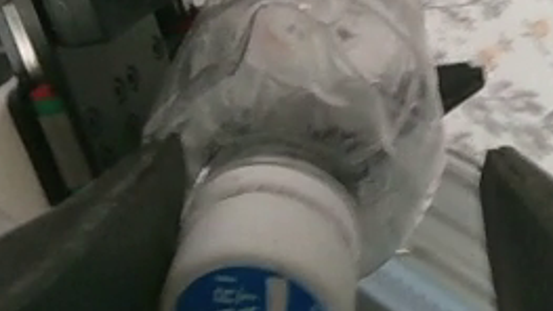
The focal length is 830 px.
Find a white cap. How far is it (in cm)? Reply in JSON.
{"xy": [263, 276], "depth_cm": 11.7}
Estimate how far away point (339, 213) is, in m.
0.13
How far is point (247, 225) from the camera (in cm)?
12.2
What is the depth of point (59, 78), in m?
0.17
